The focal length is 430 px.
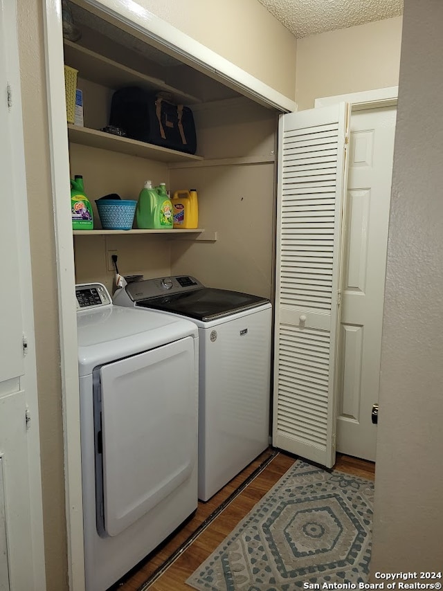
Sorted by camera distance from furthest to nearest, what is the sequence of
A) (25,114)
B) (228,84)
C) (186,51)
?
(228,84) > (186,51) > (25,114)

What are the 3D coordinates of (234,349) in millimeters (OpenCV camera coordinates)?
(72, 287, 2328)

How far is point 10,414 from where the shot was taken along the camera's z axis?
125 centimetres

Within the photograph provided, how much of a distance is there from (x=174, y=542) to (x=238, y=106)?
2.42m

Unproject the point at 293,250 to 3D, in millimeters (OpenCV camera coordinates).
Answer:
(423, -265, 2543)

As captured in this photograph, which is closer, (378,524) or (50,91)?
(378,524)

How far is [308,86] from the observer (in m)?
2.56

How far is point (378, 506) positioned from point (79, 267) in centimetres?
197

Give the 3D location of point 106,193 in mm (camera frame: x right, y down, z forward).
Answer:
(-655, -584, 2484)

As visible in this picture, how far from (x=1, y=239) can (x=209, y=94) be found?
1.92 metres

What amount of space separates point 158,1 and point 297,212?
1.29m

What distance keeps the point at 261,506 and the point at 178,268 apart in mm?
1592

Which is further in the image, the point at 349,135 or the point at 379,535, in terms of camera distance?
the point at 349,135

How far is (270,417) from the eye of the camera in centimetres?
286

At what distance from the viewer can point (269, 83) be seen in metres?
2.32

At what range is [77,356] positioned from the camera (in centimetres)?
147

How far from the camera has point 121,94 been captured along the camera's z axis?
7.86 ft

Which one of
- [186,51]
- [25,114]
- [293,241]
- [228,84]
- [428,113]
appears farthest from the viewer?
[293,241]

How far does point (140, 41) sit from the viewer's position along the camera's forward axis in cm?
212

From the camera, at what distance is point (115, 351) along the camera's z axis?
5.27ft

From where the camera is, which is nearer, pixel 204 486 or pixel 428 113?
pixel 428 113

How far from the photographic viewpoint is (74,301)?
1.40 m

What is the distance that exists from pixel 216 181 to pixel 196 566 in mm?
2134
